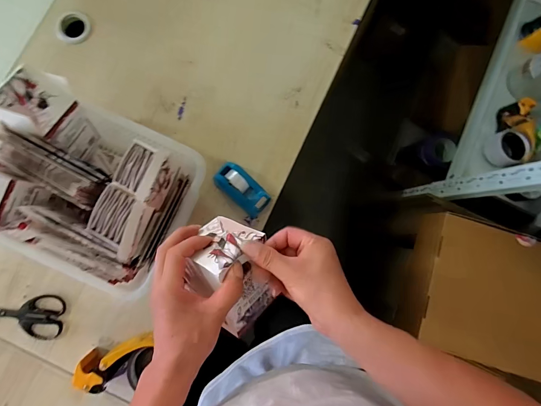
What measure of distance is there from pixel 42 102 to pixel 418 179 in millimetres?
1072

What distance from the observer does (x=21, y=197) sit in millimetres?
467

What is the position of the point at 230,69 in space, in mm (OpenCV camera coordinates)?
(-85, -276, 643)

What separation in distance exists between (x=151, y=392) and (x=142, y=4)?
0.727m

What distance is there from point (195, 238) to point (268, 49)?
468 mm

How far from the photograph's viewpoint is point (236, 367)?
54.2cm

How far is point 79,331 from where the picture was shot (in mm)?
576

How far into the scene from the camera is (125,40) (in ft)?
2.117

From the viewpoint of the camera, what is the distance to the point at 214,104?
643mm

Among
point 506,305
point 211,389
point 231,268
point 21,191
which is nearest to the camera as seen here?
point 231,268

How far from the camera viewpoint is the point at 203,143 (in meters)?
0.642

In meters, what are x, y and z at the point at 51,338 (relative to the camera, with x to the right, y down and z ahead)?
(-0.408, 0.251, 0.568)

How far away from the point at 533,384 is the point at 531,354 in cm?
8.0

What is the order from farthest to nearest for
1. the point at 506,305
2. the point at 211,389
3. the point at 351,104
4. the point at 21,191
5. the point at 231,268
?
1. the point at 351,104
2. the point at 506,305
3. the point at 211,389
4. the point at 21,191
5. the point at 231,268

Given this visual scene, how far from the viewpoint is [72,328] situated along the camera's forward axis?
0.577 m

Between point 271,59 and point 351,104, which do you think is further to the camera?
point 351,104

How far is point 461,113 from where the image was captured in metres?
1.183

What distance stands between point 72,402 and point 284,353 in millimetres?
408

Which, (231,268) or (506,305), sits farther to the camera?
(506,305)

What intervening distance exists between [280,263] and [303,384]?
139mm

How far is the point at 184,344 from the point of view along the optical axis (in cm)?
33.3

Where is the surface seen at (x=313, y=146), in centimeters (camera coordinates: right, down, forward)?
(19.9, -27.5, 156.1)
